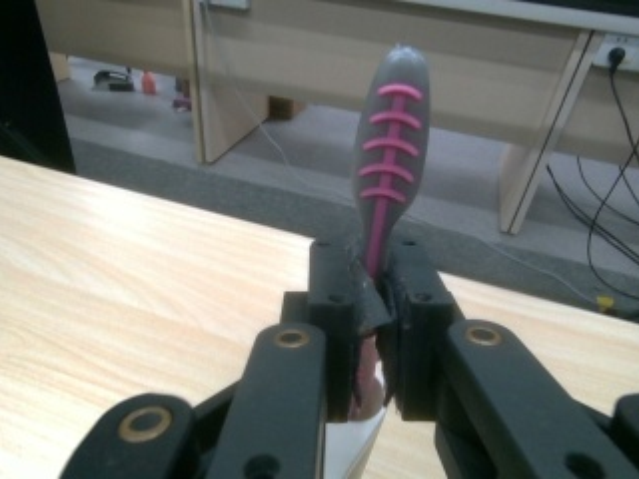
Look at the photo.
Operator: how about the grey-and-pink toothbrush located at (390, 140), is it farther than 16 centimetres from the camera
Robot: Nope.
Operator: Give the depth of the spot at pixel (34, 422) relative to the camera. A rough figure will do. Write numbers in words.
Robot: Twenty-two centimetres.
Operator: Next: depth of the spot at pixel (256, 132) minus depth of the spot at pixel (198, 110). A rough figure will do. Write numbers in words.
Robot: Forty-four centimetres.
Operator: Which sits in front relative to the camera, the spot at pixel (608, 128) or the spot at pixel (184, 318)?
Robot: The spot at pixel (184, 318).
